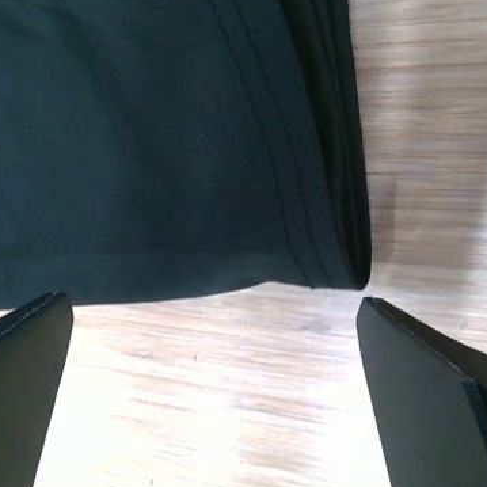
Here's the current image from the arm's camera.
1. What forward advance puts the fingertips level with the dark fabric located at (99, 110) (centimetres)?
Roughly 5.3 cm
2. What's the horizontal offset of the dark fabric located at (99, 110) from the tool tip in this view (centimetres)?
3.4 cm to the left
